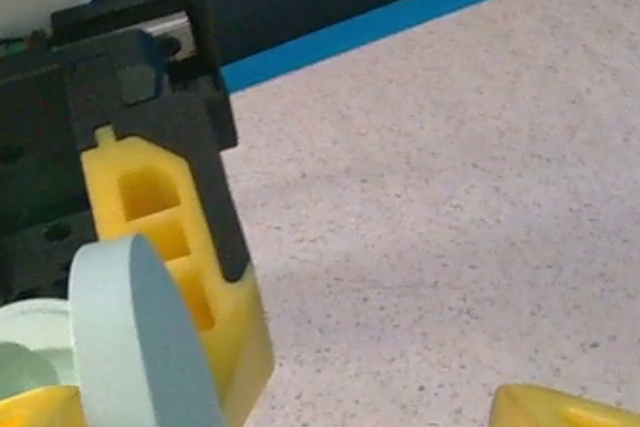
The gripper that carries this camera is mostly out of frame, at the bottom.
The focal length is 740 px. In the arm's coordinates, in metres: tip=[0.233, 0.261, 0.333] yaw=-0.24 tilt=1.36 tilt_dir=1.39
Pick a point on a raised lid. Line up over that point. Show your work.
Raised lid: at (151, 424)
Going straight down, the gripper lands: below the image
Error right in the image ≈ -0.012 m
Error up in the image ≈ -0.007 m, after correcting for the viewing angle (in raw pixels, the point is above the landing spot)
Image right, in the arm's axes = (cos(yaw), sin(yaw)) = (cos(-0.24), sin(-0.24)) = (0.971, -0.238)
Image up, in the arm's axes = (-sin(yaw), cos(yaw)) = (0.238, 0.971)
Move = error right · image right + error up · image up = -0.012 · (0.971, -0.238) + (-0.007) · (0.238, 0.971) = (-0.013, -0.004) m
New position = tip + move = (0.233, 0.261) + (-0.013, -0.004) = (0.220, 0.257) m
Length of the move = √((-0.013)² + (-0.004)²) = 0.014 m
Lined up already (within 0.02 m)? 0.014 < 0.02, so yes
